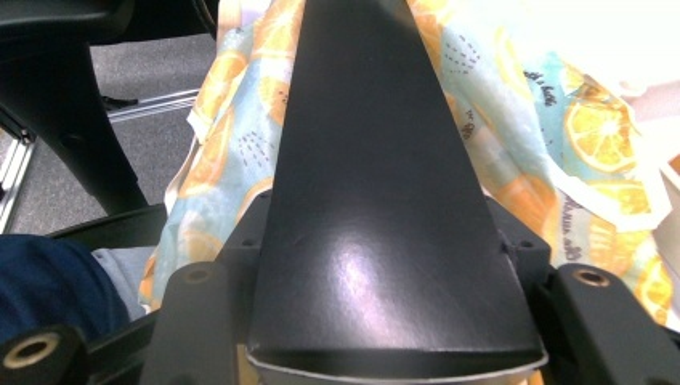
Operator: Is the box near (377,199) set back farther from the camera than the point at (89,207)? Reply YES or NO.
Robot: NO
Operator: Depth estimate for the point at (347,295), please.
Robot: approx. 6.3 centimetres
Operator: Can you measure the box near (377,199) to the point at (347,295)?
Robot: approx. 2.4 centimetres
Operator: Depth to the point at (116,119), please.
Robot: approx. 127.0 centimetres
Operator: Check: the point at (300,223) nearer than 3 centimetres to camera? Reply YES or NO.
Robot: NO
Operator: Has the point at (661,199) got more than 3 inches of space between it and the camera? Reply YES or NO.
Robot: YES
